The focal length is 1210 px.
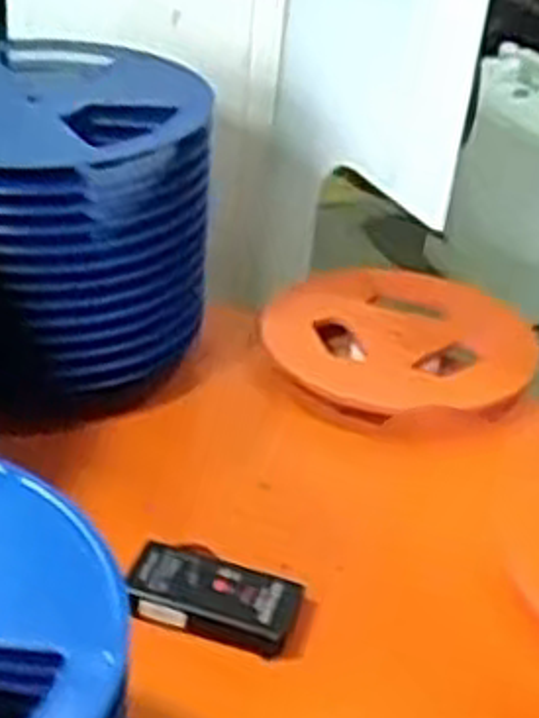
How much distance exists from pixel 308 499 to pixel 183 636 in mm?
210

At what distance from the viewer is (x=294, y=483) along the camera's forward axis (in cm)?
106.0

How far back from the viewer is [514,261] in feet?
6.989

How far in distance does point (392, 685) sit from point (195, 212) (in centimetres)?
45.4

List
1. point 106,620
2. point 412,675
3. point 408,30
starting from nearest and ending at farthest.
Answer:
point 106,620 < point 412,675 < point 408,30

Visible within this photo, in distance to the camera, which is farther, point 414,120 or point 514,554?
point 414,120

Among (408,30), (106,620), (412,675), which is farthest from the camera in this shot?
(408,30)

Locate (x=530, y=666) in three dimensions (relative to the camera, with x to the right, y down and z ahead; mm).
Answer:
(191, 225, 893)

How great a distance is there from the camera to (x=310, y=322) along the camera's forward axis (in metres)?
1.220

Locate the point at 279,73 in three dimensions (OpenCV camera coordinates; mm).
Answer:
(7, -297, 1342)

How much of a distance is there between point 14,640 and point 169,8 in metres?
0.860

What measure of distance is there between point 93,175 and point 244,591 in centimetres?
35.7

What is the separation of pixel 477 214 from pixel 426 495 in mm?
1084

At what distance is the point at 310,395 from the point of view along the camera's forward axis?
3.738 feet

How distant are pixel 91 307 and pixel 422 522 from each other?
1.094 ft

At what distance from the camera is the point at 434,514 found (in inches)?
40.28

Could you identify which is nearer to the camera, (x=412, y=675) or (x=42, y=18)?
(x=412, y=675)

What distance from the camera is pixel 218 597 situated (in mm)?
896

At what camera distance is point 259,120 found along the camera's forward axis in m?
1.389

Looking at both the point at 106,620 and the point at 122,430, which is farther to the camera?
the point at 122,430

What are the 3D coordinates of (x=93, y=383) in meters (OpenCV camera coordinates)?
(-0.158, 0.022, 1.083)

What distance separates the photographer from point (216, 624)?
0.881 m

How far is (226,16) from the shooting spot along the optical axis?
1.300 metres
